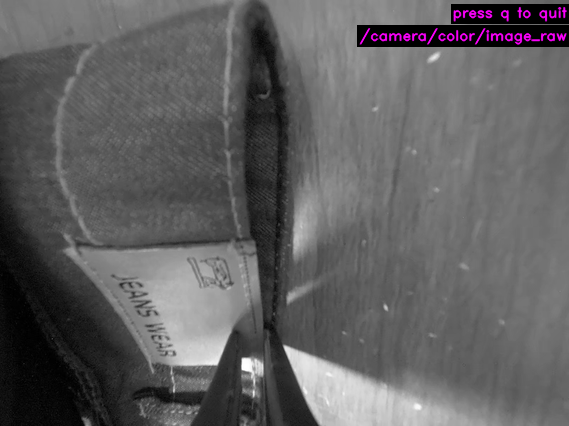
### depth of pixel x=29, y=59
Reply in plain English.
6.2 cm.

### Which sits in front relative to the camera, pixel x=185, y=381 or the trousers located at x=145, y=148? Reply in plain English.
The trousers located at x=145, y=148 is closest.

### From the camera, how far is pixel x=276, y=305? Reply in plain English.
Roughly 8.7 cm.

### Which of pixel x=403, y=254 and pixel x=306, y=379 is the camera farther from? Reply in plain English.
Pixel x=306, y=379 is the farther one.

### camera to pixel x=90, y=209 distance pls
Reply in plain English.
6.2 cm from the camera.

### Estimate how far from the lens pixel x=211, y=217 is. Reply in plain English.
It's about 6.3 cm away.

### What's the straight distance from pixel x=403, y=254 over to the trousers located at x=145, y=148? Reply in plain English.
Estimated: 7.4 cm.

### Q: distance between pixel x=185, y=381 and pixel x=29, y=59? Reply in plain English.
Somewhere around 12.5 cm.

